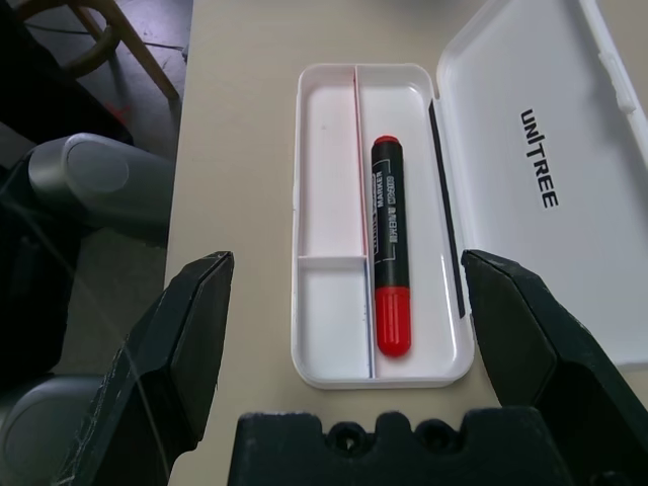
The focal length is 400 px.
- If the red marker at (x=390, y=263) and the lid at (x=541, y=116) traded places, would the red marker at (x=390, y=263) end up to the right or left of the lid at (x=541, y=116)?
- right
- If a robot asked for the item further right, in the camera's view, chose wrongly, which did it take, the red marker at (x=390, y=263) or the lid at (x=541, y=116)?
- the red marker
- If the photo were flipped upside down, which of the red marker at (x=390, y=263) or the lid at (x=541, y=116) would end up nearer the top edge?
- the red marker
